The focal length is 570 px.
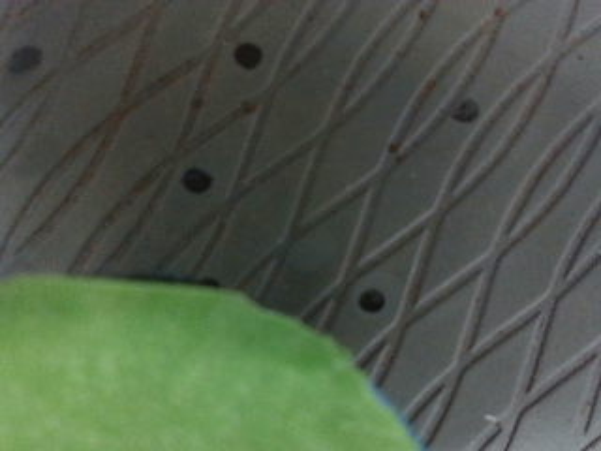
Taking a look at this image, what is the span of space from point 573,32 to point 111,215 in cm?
7.1

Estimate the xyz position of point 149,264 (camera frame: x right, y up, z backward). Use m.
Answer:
(-0.023, -0.005, -0.081)

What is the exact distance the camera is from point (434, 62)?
0.273ft

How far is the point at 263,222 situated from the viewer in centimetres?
8.2

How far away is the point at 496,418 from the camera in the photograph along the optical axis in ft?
0.27

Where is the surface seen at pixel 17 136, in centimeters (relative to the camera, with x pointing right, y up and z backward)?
(-4.1, 1.2, -8.1)

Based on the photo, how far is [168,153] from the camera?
0.08 meters

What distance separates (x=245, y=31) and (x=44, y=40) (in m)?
0.03

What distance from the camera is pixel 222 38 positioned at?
0.08 m

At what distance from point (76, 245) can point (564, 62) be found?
74 millimetres

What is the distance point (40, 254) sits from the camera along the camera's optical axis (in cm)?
8.1

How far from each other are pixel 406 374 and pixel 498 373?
0.01 m

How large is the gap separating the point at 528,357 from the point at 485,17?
4.9 centimetres

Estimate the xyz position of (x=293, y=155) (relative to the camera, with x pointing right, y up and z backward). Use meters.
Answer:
(-0.002, 0.010, -0.082)

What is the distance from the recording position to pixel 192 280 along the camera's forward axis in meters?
0.08

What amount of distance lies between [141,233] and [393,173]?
0.04m

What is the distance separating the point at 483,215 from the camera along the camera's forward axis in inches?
3.26

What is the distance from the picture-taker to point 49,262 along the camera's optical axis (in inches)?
3.18
